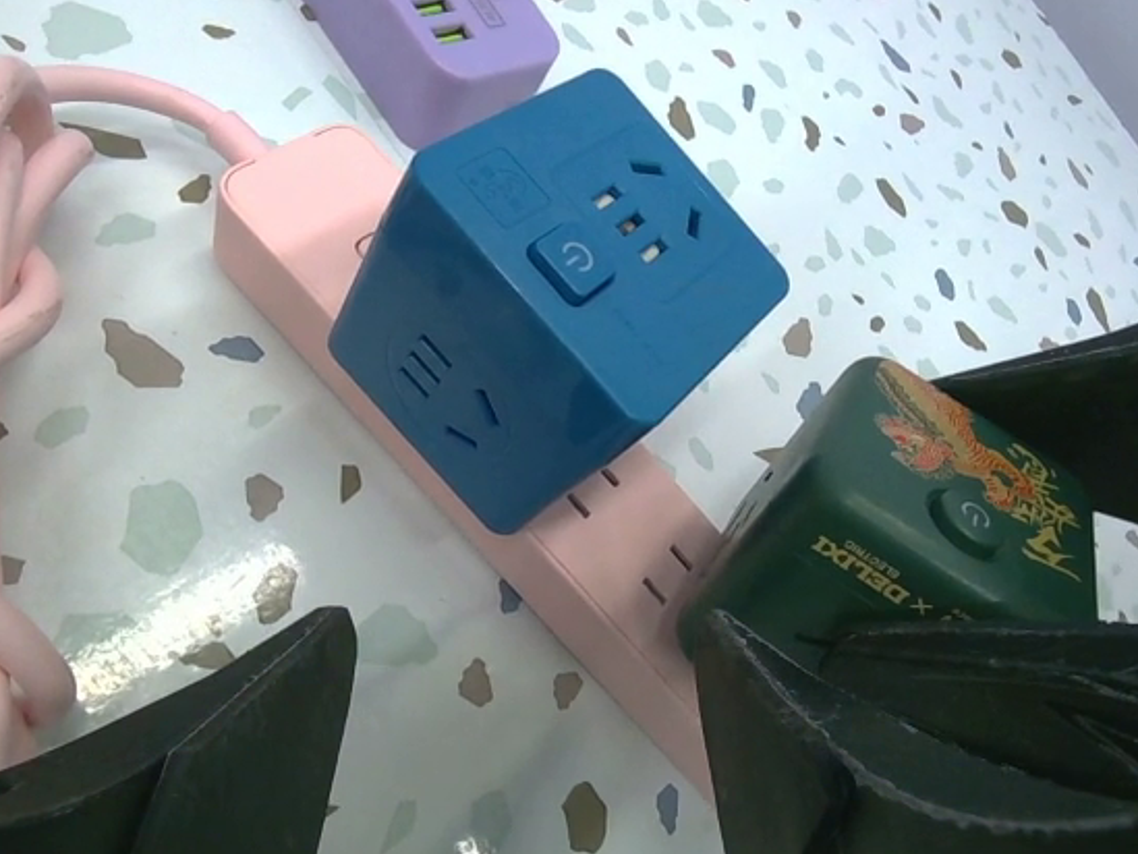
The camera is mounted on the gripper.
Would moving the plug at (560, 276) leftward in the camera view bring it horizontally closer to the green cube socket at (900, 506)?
no
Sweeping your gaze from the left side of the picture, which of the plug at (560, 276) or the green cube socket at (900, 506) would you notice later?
the green cube socket
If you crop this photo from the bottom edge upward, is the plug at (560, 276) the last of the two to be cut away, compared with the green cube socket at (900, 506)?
yes
